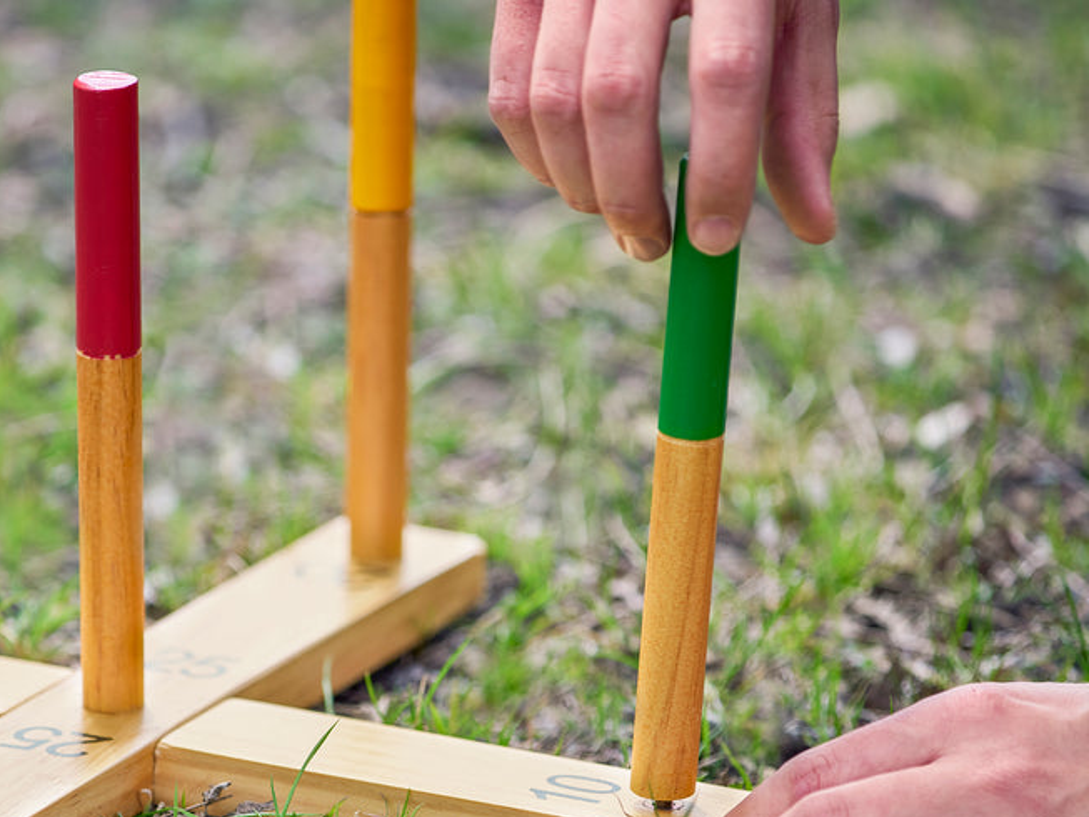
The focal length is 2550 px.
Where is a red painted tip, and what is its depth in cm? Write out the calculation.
Position in the image: (105, 214)
Edge pixels: (102, 70), (109, 357)
Size in pixels = √((109 - 102)² + (357 - 70)²) = 287 px
Physical size ≈ 7.4 cm
Distance = focal length × physical size / size in pixels = 2550 × 7.4 / 287 = 65.7 cm
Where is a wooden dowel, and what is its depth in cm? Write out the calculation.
Position in the image: (681, 521)
Edge pixels: (661, 806), (681, 165)
Size in pixels = √((681 - 661)² + (806 - 165)²) = 641 px
Physical size ≈ 16.0 cm
Distance = focal length × physical size / size in pixels = 2550 × 16.0 / 641 = 63.7 cm
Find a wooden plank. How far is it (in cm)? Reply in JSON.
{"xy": [429, 791], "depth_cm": 67.2}
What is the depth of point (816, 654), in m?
0.80
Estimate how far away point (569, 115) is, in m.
0.59
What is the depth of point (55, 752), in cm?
68.1
